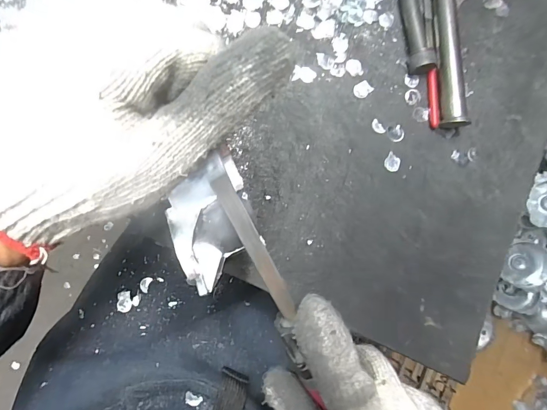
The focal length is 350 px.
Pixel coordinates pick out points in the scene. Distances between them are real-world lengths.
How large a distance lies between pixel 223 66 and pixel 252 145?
0.181 metres

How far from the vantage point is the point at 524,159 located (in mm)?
361

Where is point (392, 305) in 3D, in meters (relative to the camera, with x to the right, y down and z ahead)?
(0.104, 0.088, 0.325)

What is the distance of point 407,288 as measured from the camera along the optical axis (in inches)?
13.03

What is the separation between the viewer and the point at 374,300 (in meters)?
0.322

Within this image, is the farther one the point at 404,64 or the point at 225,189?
the point at 404,64

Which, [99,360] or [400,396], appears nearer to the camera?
[400,396]

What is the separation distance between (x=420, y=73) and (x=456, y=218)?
5.63 inches

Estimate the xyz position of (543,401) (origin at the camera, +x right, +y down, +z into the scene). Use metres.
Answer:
(0.754, 0.552, 1.072)

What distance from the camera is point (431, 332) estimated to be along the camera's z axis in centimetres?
33.0

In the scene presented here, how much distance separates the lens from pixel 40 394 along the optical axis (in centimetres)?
30.7

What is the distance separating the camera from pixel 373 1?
34.3cm

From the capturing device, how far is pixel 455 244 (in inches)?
13.38

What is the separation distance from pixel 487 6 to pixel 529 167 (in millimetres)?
171

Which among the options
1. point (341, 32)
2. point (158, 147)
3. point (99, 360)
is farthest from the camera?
point (341, 32)

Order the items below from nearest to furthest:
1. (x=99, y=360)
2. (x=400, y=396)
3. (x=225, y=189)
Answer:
(x=225, y=189), (x=400, y=396), (x=99, y=360)

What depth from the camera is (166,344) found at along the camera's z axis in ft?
1.028

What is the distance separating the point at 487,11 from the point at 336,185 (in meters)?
0.248

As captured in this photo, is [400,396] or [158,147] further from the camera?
[400,396]

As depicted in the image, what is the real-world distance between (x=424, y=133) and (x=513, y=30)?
15.3 centimetres

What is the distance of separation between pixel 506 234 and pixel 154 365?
0.343 metres

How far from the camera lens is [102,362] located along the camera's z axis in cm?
30.3

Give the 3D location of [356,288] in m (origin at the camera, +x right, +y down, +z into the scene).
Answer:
(0.073, 0.073, 0.322)
